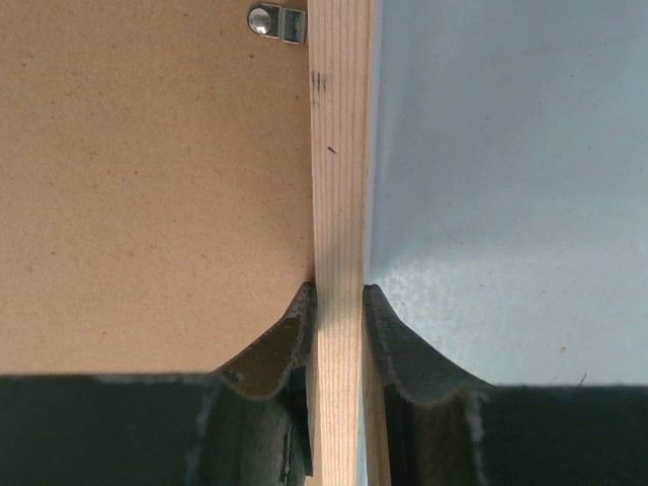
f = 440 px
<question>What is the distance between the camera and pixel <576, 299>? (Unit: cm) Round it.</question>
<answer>14 centimetres</answer>
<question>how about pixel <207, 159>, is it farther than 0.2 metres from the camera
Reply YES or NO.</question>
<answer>NO</answer>
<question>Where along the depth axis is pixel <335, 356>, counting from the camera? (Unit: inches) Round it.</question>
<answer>7 inches</answer>
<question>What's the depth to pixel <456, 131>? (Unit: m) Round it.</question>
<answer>0.13 metres</answer>
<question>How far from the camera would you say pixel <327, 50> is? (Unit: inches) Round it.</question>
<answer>4 inches</answer>
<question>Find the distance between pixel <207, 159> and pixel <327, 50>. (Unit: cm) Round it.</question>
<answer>6 centimetres</answer>
